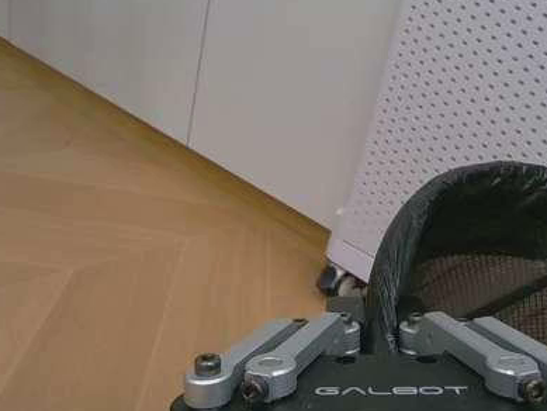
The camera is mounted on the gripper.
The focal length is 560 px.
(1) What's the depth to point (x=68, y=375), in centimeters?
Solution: 64.9 cm
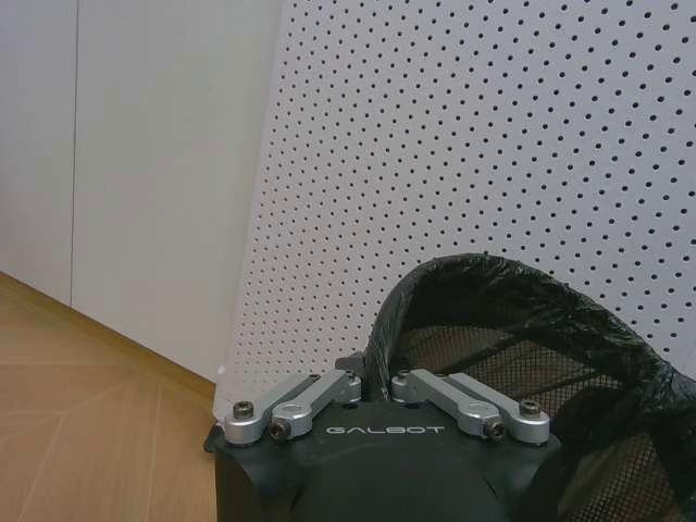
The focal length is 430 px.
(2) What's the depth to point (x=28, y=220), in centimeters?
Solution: 86.6 cm
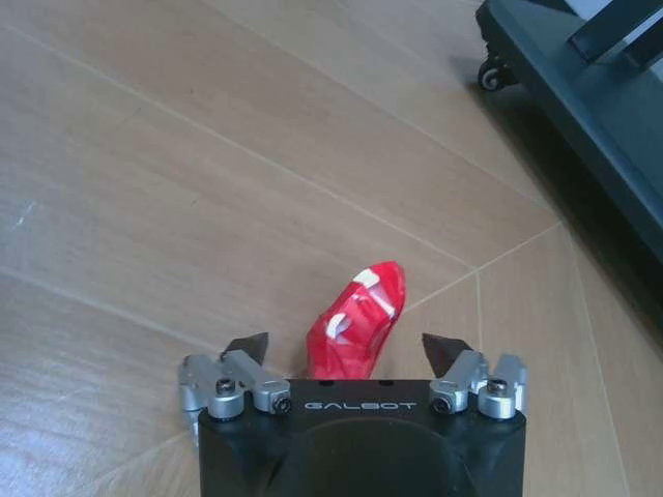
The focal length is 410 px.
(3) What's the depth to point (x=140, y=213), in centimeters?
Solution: 22.1 cm
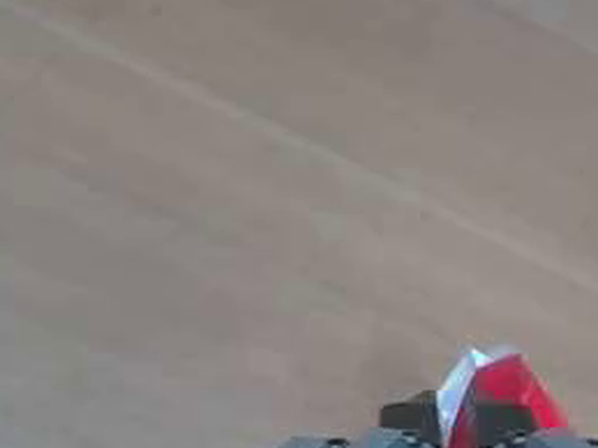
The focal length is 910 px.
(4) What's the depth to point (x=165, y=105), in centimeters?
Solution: 30.6 cm
